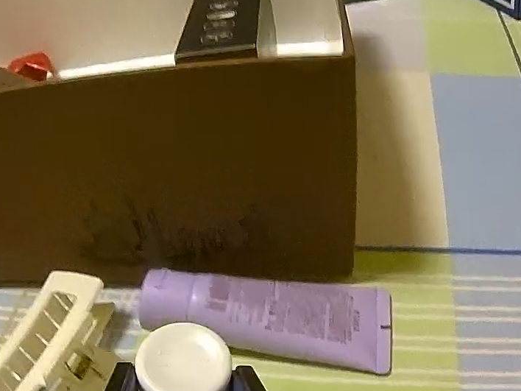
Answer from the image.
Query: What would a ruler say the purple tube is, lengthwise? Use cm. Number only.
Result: 11.1
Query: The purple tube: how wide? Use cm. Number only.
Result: 3.1
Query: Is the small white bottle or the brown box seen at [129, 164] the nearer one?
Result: small white bottle
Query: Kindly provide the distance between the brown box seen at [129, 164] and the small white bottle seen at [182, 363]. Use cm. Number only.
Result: 10.8
